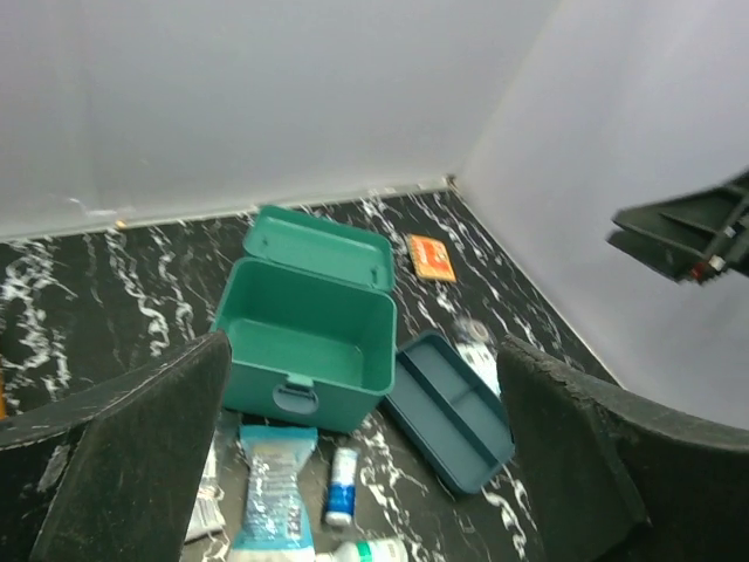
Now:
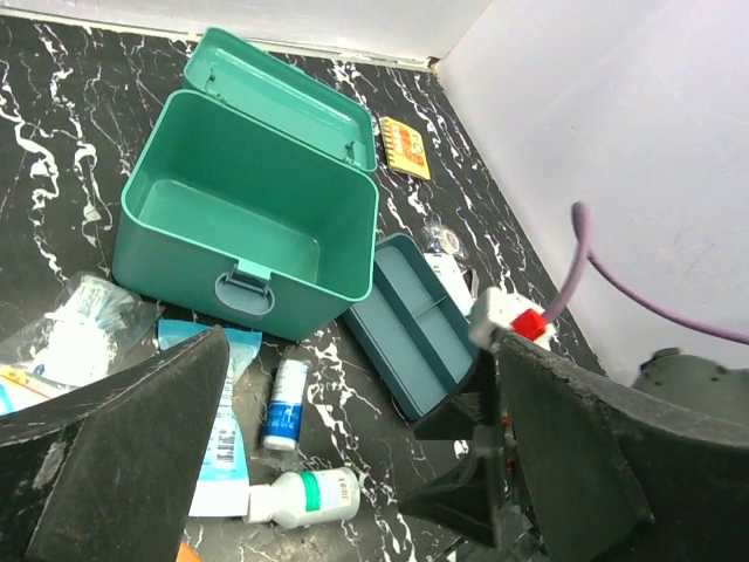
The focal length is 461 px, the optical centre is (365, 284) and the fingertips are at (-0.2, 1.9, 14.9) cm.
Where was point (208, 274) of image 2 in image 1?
[269, 387]
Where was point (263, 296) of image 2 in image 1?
[310, 399]
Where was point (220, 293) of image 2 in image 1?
[278, 400]
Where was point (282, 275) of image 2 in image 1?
[321, 381]
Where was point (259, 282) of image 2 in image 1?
[305, 389]
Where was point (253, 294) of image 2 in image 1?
[302, 398]
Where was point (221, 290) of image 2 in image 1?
[279, 398]
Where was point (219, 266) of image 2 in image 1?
[275, 380]
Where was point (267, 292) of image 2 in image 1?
[312, 395]
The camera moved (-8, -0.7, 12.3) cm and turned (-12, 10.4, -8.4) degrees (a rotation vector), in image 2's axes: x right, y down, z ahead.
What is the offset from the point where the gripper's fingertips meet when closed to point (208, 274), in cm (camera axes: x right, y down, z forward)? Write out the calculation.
Match in image 1: (269, 387)
Lens distortion: small
With the camera's turn undone = (269, 387) rotated by (12, -10.4, 8.4) degrees = (173, 270)
Disparity in x = 173 − 208 = -35 px
Pixels from centre = 173 − 365 = -192 px
Depth = (focal length × move right − pixels from centre × move ahead) ÷ disparity = (461 × (-8) − (-192) × 12.3) ÷ (-35) = (-3688 − (-2361.6)) ÷ (-35) = -1326.4 ÷ (-35) = 37.9 cm
Right of the camera = (x − centre x) × depth ÷ focal length = (208 − 365) × 37.9 ÷ 461 = -12.9 cm
Down from the camera = (y − centre y) × depth ÷ focal length = (274 − 284) × 37.9 ÷ 461 = -0.8 cm
From the fingertips = (right, down, depth) − fingertips = (-12.9, -0.8, 37.9) − (-0.2, 1.9, 14.9) = (-12.7, -2.7, 23.0) cm
Is that point where the fingertips would close? no
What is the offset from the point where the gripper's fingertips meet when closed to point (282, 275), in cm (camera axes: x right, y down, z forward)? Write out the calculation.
Match in image 1: (321, 381)
Lens distortion: small
With the camera's turn undone = (321, 381) rotated by (12, -10.4, 8.4) degrees = (229, 271)
Disparity in x = 229 − 282 = -53 px
Pixels from centre = 229 − 365 = -136 px
Depth = (focal length × move right − pixels from centre × move ahead) ÷ disparity = (461 × (-8) − (-136) × 12.3) ÷ (-53) = (-3688 − (-1672.8)) ÷ (-53) = -2015.2 ÷ (-53) = 38.0 cm
Right of the camera = (x − centre x) × depth ÷ focal length = (282 − 365) × 38.0 ÷ 461 = -6.8 cm
Down from the camera = (y − centre y) × depth ÷ focal length = (275 − 284) × 38.0 ÷ 461 = -0.7 cm
From the fingertips = (right, down, depth) − fingertips = (-6.8, -0.7, 38.0) − (-0.2, 1.9, 14.9) = (-6.6, -2.6, 23.1) cm
Is that point where the fingertips would close? no
